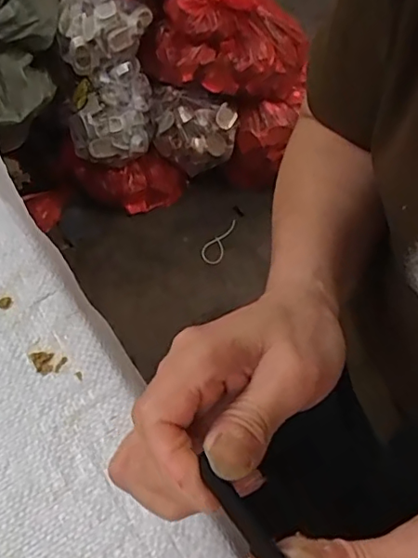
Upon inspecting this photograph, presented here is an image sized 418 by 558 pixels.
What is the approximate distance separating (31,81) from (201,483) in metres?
1.043

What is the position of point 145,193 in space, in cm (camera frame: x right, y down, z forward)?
(-14.6, -19.6, 125.3)

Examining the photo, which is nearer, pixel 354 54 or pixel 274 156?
pixel 354 54

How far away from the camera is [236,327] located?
0.222 meters

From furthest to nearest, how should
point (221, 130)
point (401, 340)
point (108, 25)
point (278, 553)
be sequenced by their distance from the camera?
point (221, 130), point (108, 25), point (401, 340), point (278, 553)

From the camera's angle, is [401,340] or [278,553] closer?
[278,553]

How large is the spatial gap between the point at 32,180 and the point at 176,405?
1.115m

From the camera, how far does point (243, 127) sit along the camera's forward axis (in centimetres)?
123.4

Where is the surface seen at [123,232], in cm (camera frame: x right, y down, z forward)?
(-19.6, -10.7, 124.5)

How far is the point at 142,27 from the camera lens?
112.4cm

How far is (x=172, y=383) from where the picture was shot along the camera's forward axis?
8.08 inches

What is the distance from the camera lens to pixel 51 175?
1.234 m

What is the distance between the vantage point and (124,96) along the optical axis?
116.3cm

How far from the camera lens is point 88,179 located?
125.4 cm

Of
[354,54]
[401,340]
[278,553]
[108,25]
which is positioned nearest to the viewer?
[278,553]

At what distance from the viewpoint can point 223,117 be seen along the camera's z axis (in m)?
1.196

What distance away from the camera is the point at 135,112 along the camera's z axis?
1180 mm

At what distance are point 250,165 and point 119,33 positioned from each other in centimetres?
40.1

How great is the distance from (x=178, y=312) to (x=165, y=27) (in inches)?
23.78

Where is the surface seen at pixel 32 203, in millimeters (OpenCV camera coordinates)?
(-391, -168, 1196)

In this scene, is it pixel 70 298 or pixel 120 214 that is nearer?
pixel 70 298

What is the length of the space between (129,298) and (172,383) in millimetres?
989

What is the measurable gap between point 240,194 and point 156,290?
1.054ft
